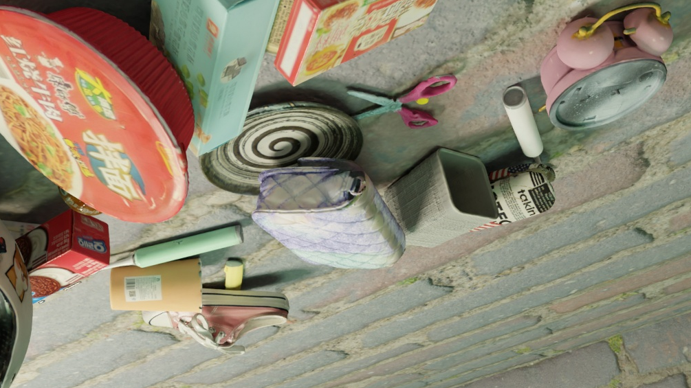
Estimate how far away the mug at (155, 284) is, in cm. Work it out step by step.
Edge pixels: (109, 284), (202, 284)
Real span across the line of sight ≈ 12.9 cm
Span in pixels = 202 - 109 = 93 px
Focal length ≈ 630 px
Depth = focal length × real span / span in pixels = 630 × 12.9 / 93 = 87.4 cm
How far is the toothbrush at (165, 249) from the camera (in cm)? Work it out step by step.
Edge pixels: (104, 268), (243, 234)
Real span across the line of sight ≈ 19.1 cm
Span in pixels = √((243 - 104)² + (268 - 234)²) = 143 px
Depth = focal length × real span / span in pixels = 630 × 19.1 / 143 = 84.1 cm
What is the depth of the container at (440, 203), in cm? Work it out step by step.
Edge pixels: (392, 212), (487, 172)
Real span across the line of sight ≈ 13.3 cm
Span in pixels = √((487 - 392)² + (212 - 172)²) = 103 px
Depth = focal length × real span / span in pixels = 630 × 13.3 / 103 = 81.3 cm
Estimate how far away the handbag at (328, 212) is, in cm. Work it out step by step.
Edge pixels: (251, 216), (395, 217)
Real span across the line of sight ≈ 16.7 cm
Span in pixels = √((395 - 251)² + (217 - 216)²) = 144 px
Depth = focal length × real span / span in pixels = 630 × 16.7 / 144 = 73.1 cm
